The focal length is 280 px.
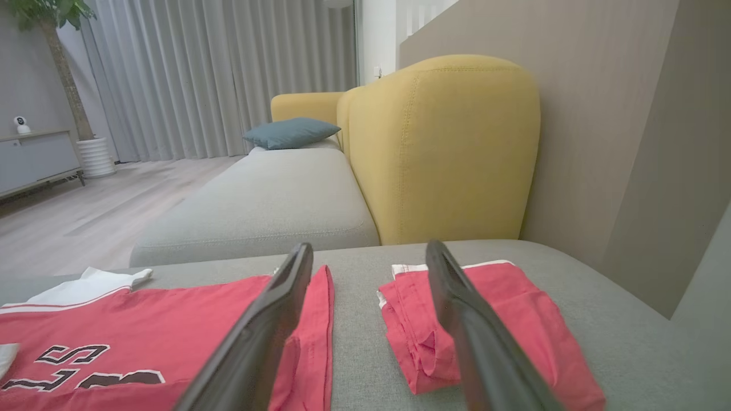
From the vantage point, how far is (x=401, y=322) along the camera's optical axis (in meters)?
0.253

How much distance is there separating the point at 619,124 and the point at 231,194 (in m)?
0.839

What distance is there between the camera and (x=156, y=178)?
2.593m

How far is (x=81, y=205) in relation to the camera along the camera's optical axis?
76.52 inches

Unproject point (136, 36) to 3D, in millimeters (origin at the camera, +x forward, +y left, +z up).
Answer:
(2940, 2510, 2104)

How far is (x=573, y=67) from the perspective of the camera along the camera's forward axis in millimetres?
486

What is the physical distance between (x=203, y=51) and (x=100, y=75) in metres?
1.204

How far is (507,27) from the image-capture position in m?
0.647

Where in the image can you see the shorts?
(524, 315)

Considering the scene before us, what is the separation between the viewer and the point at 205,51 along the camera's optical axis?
10.163 ft

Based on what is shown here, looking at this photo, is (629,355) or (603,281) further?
(603,281)

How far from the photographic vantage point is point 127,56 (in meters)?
3.001

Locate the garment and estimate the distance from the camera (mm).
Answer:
[143, 320], 303 mm

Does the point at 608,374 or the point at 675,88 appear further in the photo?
the point at 675,88

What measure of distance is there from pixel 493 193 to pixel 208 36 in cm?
379.4

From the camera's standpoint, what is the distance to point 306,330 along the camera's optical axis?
28.1cm

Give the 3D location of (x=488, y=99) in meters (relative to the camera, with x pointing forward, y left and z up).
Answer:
(0.504, -0.221, 0.233)

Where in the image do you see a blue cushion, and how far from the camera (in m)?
[288, 132], 1.640 m

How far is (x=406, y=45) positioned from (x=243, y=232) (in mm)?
1373

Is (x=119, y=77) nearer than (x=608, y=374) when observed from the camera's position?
No
